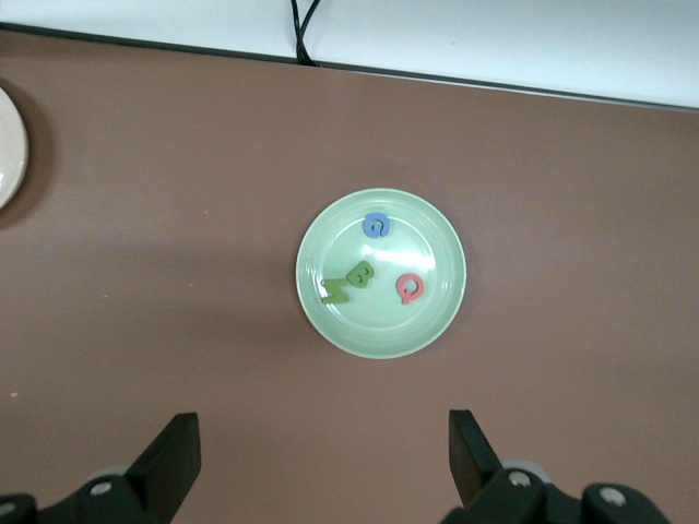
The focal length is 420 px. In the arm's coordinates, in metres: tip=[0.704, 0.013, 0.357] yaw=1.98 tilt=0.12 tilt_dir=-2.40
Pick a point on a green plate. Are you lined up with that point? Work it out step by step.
Green plate: pixel (382, 277)
Going straight down, the gripper lands at: (352, 313)
Offset right in the image: about 0.037 m
Offset up in the image: about 0.042 m
Image right, in the arm's axes = (cos(yaw), sin(yaw)) = (cos(1.98), sin(1.98)) = (-0.398, 0.917)
Image up, in the arm's axes = (-sin(yaw), cos(yaw)) = (-0.917, -0.398)
Move = offset right * image right + offset up * image up = 0.037 * (-0.398, 0.917) + 0.042 * (-0.917, -0.398) = (-0.053, 0.017) m
Target = tip + move = (0.704, 0.013) + (-0.053, 0.017) = (0.651, 0.030) m
Length of the move = sqrt((-0.053)^2 + 0.017^2) = 0.056 m
Lined up (within 0.02 m)? 0.056 >= 0.02, so no
